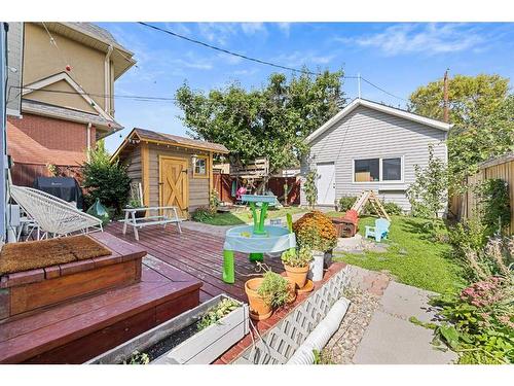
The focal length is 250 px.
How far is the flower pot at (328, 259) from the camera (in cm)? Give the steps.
Edges: (328, 250), (327, 268)
Real size ~ 22.7 cm
Size in pixels = sqrt((328 - 327)**2 + (268 - 250)**2) = 18 px
Distance from the camera = focal length * real size / size in pixels = 250 * 22.7 / 18 = 315.3 cm
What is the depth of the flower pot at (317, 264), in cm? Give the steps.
Edges: (317, 250), (315, 282)
Real size ~ 33.8 cm
Size in pixels = sqrt((317 - 315)**2 + (282 - 250)**2) = 32 px
Distance from the camera = focal length * real size / size in pixels = 250 * 33.8 / 32 = 264.1 cm
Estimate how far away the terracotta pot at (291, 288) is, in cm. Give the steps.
Edges: (288, 277), (289, 303)
Real size ~ 22.9 cm
Size in pixels = sqrt((289 - 288)**2 + (303 - 277)**2) = 26 px
Distance from the camera = focal length * real size / size in pixels = 250 * 22.9 / 26 = 220.2 cm
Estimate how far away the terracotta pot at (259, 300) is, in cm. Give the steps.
Edges: (252, 278), (263, 320)
Real size ~ 34.2 cm
Size in pixels = sqrt((263 - 252)**2 + (320 - 278)**2) = 43 px
Distance from the camera = focal length * real size / size in pixels = 250 * 34.2 / 43 = 198.8 cm
